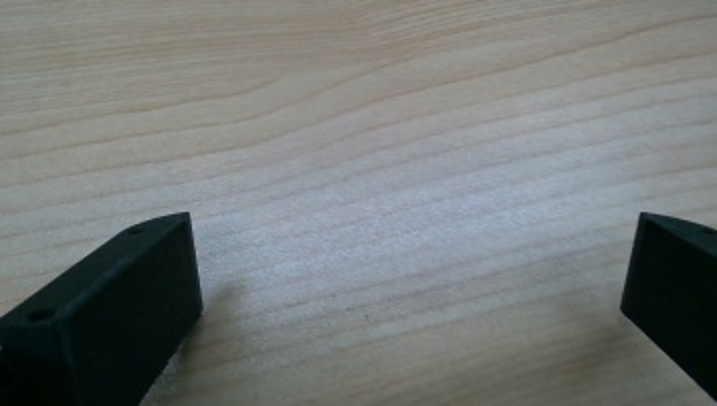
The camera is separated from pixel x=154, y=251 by three inches.
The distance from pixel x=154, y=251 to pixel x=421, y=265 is four inches.
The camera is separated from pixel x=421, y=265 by six inches.
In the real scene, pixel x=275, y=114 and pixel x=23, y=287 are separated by four inches, point to point.
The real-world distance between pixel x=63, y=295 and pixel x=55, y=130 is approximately five inches.
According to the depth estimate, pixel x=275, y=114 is seven inches from the camera.
